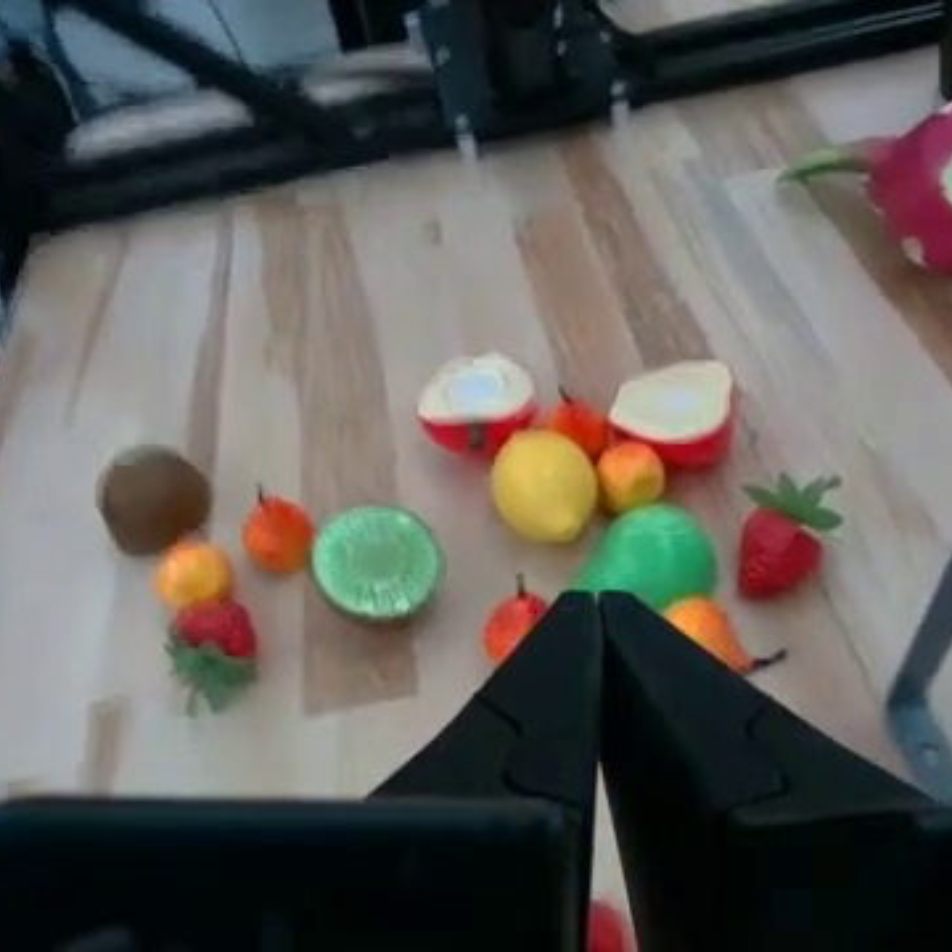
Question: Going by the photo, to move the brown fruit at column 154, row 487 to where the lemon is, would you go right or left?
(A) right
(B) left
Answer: A

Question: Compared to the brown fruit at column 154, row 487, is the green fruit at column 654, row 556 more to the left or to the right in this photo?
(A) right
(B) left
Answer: A

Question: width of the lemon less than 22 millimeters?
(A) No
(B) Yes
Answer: A

